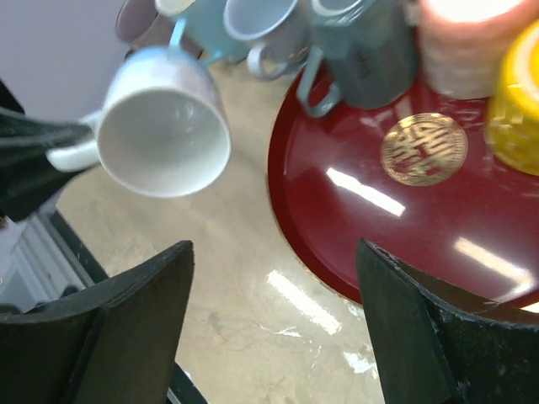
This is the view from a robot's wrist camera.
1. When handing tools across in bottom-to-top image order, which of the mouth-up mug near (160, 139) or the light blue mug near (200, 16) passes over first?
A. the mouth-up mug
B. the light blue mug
A
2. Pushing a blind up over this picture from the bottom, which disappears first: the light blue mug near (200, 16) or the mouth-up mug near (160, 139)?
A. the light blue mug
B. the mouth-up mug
B
